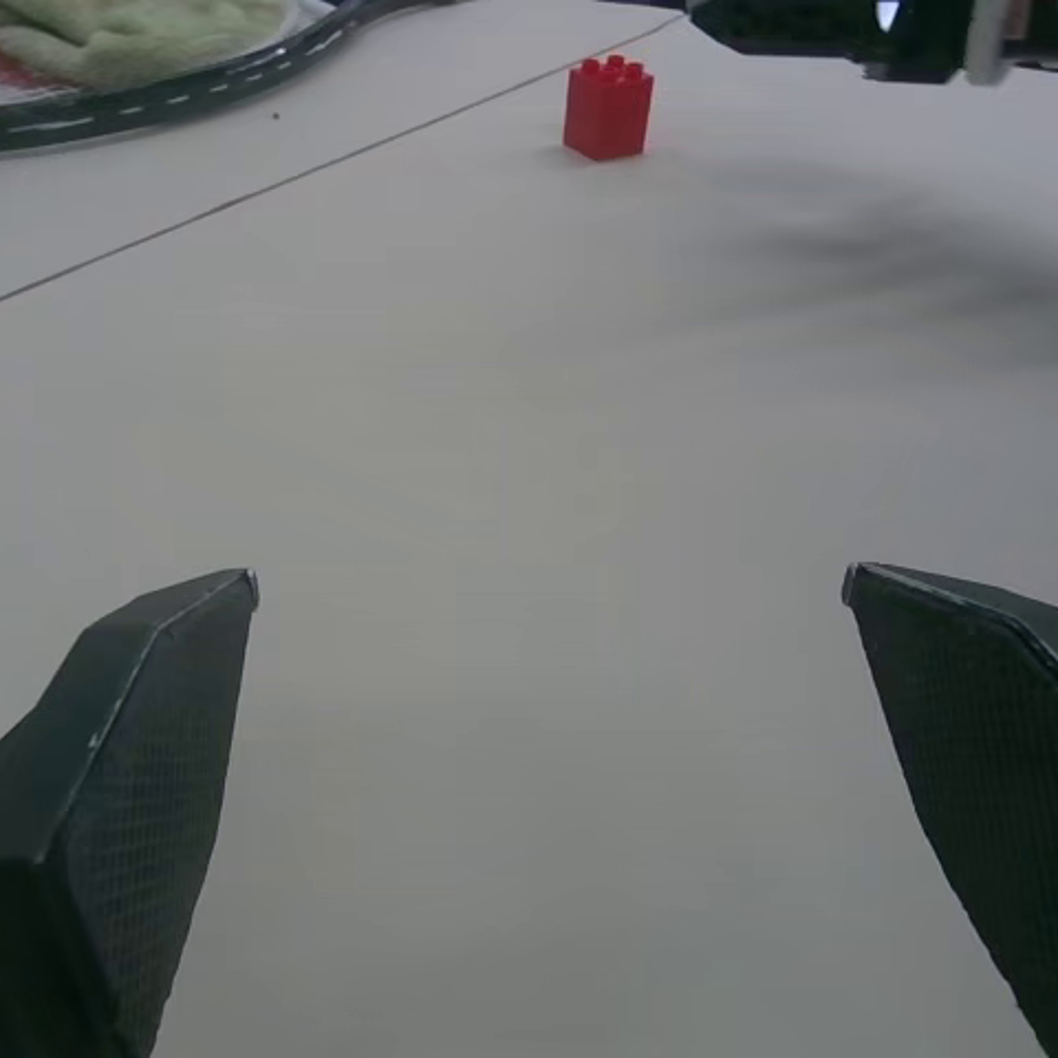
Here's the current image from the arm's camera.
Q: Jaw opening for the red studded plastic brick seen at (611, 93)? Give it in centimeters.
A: 3.6cm
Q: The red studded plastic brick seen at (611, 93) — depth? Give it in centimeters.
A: 37.4cm
